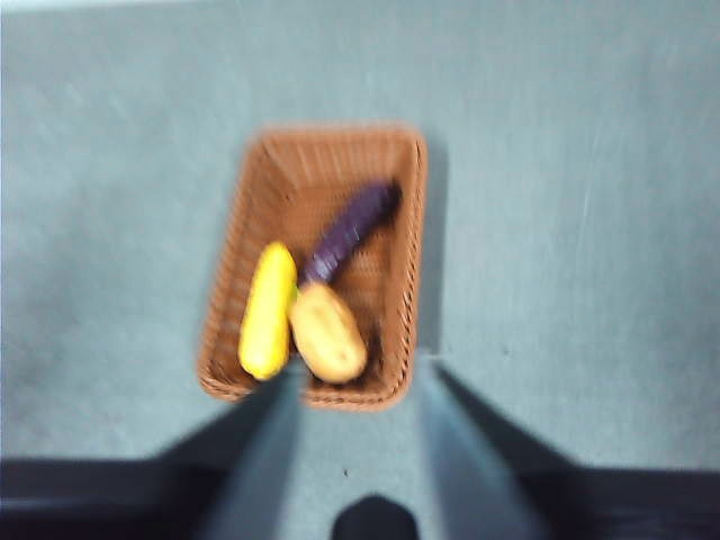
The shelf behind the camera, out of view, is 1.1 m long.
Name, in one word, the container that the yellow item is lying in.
Basket

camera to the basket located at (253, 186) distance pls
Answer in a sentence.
Looking through the camera, the basket located at (253, 186) is about 52.5 cm away.

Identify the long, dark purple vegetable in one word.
Eggplant

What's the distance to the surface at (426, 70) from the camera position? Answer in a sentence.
Relative to the camera, the surface at (426, 70) sits at a depth of 64.5 cm.

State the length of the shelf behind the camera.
The shelf behind the camera is 1.1 m long.

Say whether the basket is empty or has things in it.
The basket has a few things in it.

